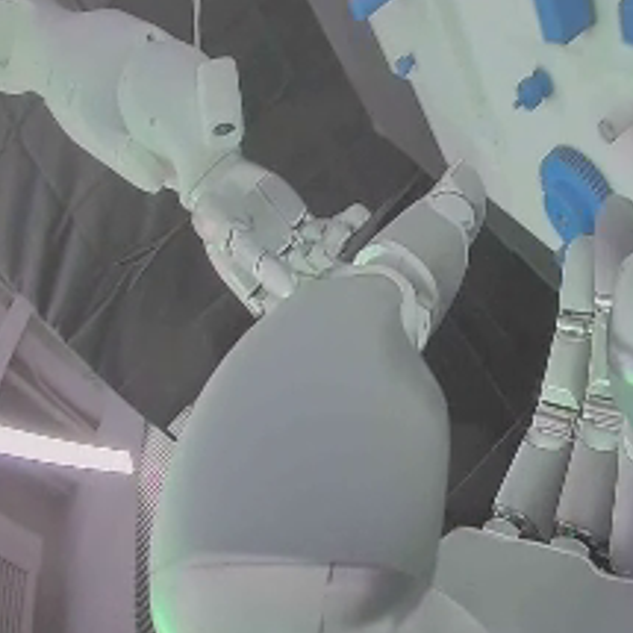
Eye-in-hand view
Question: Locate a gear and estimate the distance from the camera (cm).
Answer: (575, 195), 16 centimeters

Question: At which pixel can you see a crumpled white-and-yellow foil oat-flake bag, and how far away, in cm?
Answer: I can't see the crumpled white-and-yellow foil oat-flake bag here.

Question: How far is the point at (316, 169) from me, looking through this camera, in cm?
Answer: The point at (316, 169) sits 125 centimeters from the camera.

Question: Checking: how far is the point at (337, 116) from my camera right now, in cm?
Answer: The point at (337, 116) is at a depth of 120 centimeters.

